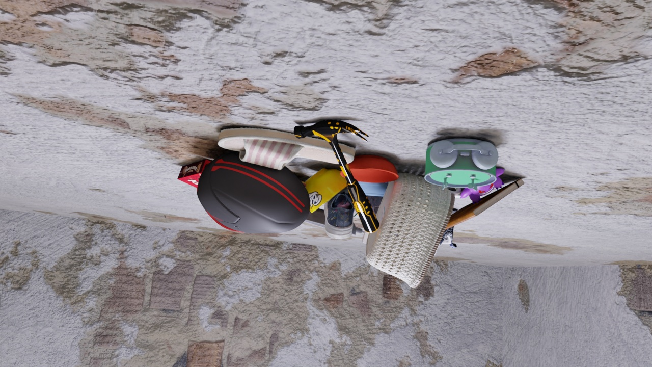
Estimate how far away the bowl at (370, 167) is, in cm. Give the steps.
Edge pixels: (350, 168), (396, 168)
Physical span parallel to the image plane ≈ 9.7 cm
Span in the image = 396 − 350 = 46 px
Focal length ≈ 470 px
Depth = focal length × physical span ÷ span in the image = 470 × 9.7 ÷ 46 = 99.1 cm
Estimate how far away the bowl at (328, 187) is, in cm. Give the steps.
Edge pixels: (309, 209), (346, 181)
Physical span parallel to the image plane ≈ 10.6 cm
Span in the image = √((346 − 309)² + (209 − 181)²) = 46 px
Depth = focal length × physical span ÷ span in the image = 470 × 10.6 ÷ 46 = 108.3 cm
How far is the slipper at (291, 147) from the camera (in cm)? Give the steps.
Edge pixels: (218, 136), (350, 163)
Physical span parallel to the image plane ≈ 25.8 cm
Span in the image = √((350 − 218)² + (163 − 136)²) = 135 px
Depth = focal length × physical span ÷ span in the image = 470 × 25.8 ÷ 135 = 89.8 cm
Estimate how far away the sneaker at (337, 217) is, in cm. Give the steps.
Edge pixels: (344, 189), (344, 239)
Physical span parallel to the image plane ≈ 12.2 cm
Span in the image = 239 − 189 = 50 px
Depth = focal length × physical span ÷ span in the image = 470 × 12.2 ÷ 50 = 114.7 cm
